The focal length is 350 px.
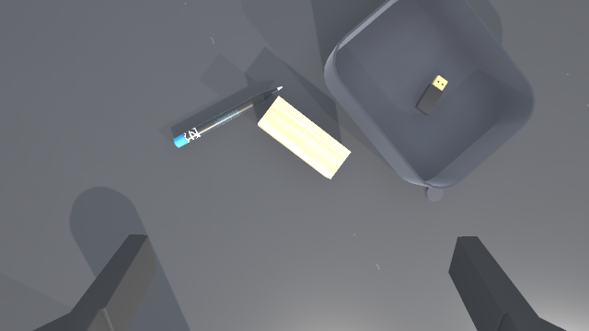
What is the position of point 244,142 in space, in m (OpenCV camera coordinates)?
(-0.050, -0.024, 0.355)

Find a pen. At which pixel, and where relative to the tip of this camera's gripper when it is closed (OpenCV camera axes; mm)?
(224, 118), offset (-71, -78, 216)

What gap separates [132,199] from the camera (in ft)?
1.145

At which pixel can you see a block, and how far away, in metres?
[304, 138], 0.327 metres

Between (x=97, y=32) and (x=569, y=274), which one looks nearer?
(x=97, y=32)

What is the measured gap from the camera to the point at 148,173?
0.349 meters

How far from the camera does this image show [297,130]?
0.326 metres

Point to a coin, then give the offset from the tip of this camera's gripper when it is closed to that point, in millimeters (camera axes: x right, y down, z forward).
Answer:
(434,194), offset (145, -1, 244)

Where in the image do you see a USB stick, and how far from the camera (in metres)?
[431,96], 0.357 metres

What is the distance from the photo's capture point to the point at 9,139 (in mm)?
338

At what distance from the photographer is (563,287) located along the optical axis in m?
0.389

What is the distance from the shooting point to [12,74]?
0.335 metres

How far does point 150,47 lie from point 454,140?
0.321m

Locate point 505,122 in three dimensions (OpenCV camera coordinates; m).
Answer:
(0.212, -0.043, 0.354)

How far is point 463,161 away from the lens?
1.151ft

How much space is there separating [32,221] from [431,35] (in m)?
0.437

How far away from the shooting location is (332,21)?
357 millimetres

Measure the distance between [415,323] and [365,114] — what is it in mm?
233

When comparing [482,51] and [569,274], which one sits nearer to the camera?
[482,51]

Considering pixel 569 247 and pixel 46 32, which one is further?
pixel 569 247

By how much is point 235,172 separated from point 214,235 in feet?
0.221

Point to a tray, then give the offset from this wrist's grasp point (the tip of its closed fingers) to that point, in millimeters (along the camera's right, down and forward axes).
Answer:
[405, 72], offset (111, -128, 235)
